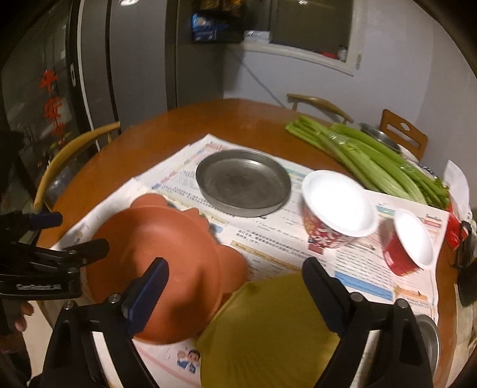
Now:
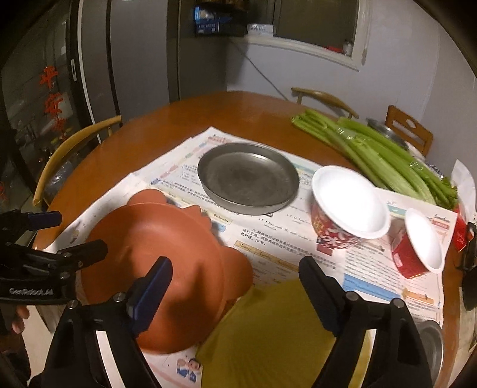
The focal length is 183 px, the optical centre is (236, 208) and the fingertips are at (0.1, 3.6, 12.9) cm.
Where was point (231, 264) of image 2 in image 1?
[228, 262]
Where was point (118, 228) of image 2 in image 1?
[121, 230]
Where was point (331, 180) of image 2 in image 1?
[321, 183]
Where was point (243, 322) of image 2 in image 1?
[239, 315]
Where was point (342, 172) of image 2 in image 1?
[333, 176]
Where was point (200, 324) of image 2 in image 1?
[198, 316]
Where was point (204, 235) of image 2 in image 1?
[203, 236]
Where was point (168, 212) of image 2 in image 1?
[169, 215]
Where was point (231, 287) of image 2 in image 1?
[227, 283]
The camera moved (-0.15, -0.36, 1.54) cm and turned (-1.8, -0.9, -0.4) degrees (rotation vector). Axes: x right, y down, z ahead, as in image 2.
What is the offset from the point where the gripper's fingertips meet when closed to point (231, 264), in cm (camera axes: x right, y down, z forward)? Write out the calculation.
In image 1: (228, 262)
Lens distortion: small
Corrected for the turn = (228, 262) rotated by (1.8, 0.9, 0.4) degrees = (231, 256)
Shift in y = 256 - 264 = -8 px, too small to triangulate
Estimated depth ≈ 14.8 cm
Right of the camera ≈ -0.4 cm
Down from the camera ≈ 4.7 cm
Offset = (right, down, depth) - fingertips = (-0.4, 4.7, 14.8) - (0.1, 3.6, 12.9) = (-0.5, 1.1, 1.9) cm
Between the fingers? no
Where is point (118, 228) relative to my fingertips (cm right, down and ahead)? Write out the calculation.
In image 1: (121, 230)
Lens distortion: too large to triangulate
Estimated depth ≈ 16.9 cm
Right of the camera ≈ -12.9 cm
Down from the camera ≈ 2.2 cm
Offset = (right, down, depth) - fingertips = (-12.9, 2.2, 16.9) - (0.1, 3.6, 12.9) = (-13.0, -1.4, 4.0) cm
Between the fingers? no
